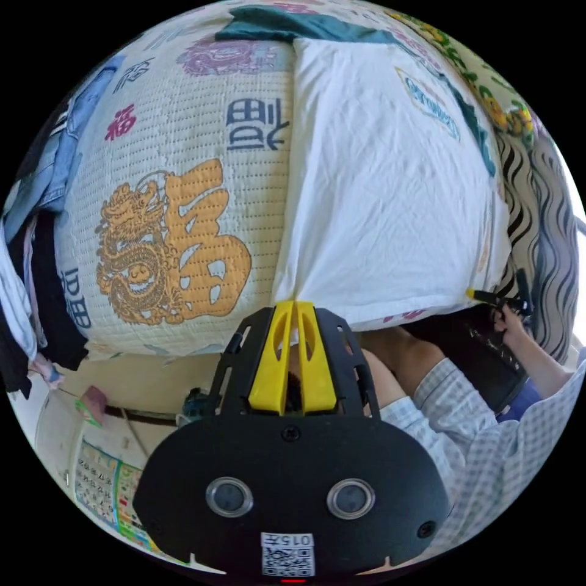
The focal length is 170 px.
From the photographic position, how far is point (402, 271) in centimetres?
22.0

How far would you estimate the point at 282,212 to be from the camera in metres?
0.156

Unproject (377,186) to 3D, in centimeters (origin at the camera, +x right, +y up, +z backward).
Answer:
(9.6, 13.1, -16.0)

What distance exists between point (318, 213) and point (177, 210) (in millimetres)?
140

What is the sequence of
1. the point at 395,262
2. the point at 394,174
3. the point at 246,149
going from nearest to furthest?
1. the point at 246,149
2. the point at 394,174
3. the point at 395,262

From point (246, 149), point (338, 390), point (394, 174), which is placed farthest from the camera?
point (394, 174)

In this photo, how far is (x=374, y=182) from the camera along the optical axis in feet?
0.518

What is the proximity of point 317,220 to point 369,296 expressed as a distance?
0.131 meters

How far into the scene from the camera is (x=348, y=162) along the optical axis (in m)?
0.143

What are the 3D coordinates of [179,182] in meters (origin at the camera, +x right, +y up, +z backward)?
(-0.111, 0.113, -0.119)

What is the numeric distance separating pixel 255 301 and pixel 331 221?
0.117 m

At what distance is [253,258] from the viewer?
0.545 ft

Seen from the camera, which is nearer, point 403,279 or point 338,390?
point 338,390

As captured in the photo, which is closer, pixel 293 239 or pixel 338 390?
pixel 338 390

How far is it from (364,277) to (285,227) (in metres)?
0.118

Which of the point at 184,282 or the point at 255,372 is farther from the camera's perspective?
the point at 184,282

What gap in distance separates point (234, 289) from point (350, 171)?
0.178m

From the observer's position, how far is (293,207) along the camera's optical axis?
14.9cm

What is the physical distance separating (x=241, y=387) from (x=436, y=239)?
321 millimetres

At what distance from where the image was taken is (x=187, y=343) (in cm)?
18.4

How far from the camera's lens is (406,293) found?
24.4cm

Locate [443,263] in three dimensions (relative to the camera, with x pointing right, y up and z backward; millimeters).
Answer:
(268, 65, -236)

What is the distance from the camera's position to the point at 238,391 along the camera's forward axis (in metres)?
0.064
